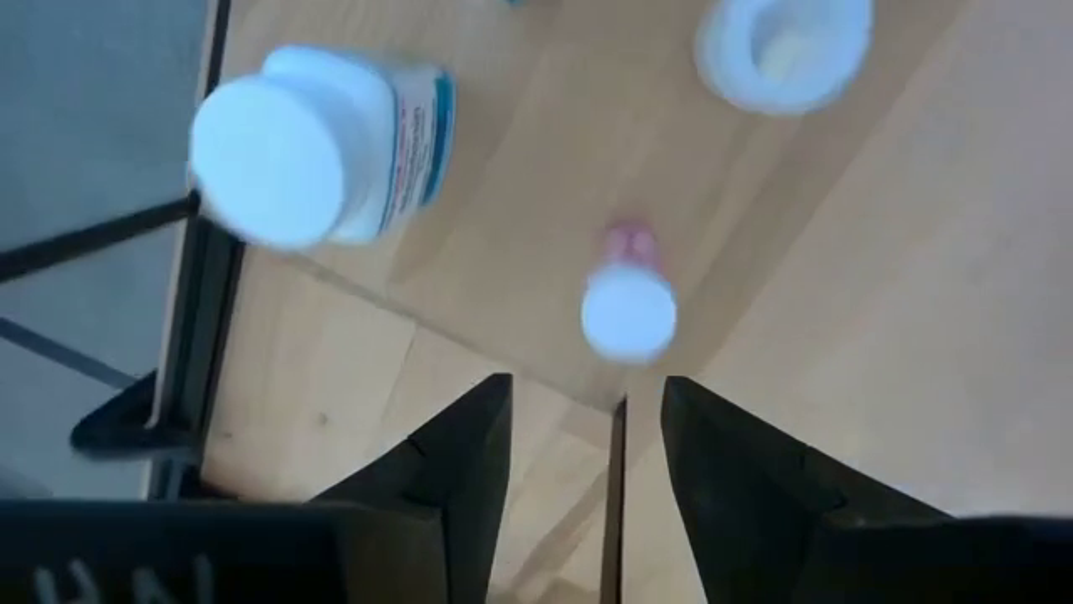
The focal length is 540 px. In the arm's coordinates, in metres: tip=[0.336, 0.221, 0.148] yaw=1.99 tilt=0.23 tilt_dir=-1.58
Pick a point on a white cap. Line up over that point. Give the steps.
White cap: pixel (629, 306)
Going straight down, the gripper lands at: (610, 337)
Offset right in the picture ≈ 0.005 m
Offset up in the picture ≈ 0.009 m
Picture right, in the arm's axes = (cos(yaw), sin(yaw)) = (cos(1.99), sin(1.99)) = (-0.407, 0.913)
Picture up, in the arm's axes = (-sin(yaw), cos(yaw)) = (-0.913, -0.407)
Move = offset right × picture right + offset up × picture up = 0.005 × (-0.407, 0.913) + 0.009 × (-0.913, -0.407) = (-0.010, 0.001) m
Goal = tip + move = (0.336, 0.221) + (-0.010, 0.001) = (0.326, 0.222) m
Distance to move = √((-0.010)² + 0.001²) = 0.010 m
Lined up already (within 0.02 m)? 0.010 < 0.02, so yes
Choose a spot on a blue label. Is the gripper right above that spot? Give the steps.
Blue label: pixel (414, 145)
Going straight down, the gripper lands at: (610, 337)
Offset right in the picture ≈ -0.062 m
Offset up in the picture ≈ 0.053 m
Picture right, in the arm's axes = (cos(yaw), sin(yaw)) = (cos(1.99), sin(1.99)) = (-0.407, 0.913)
Picture up, in the arm's axes = (-sin(yaw), cos(yaw)) = (-0.913, -0.407)
Move = offset right × picture right + offset up × picture up = -0.062 × (-0.407, 0.913) + 0.053 × (-0.913, -0.407) = (-0.023, -0.078) m
Goal = tip + move = (0.336, 0.221) + (-0.023, -0.078) = (0.313, 0.143) m
Distance to move = √((-0.023)² + (-0.078)²) = 0.081 m
Lined up (within 0.02 m)? 0.081 ≥ 0.02, so no
